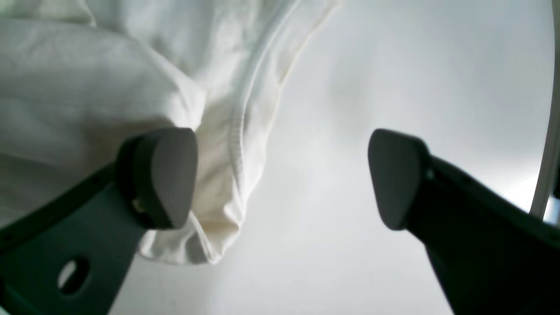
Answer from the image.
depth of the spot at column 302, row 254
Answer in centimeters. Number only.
21.6
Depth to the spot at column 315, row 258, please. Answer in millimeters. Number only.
222
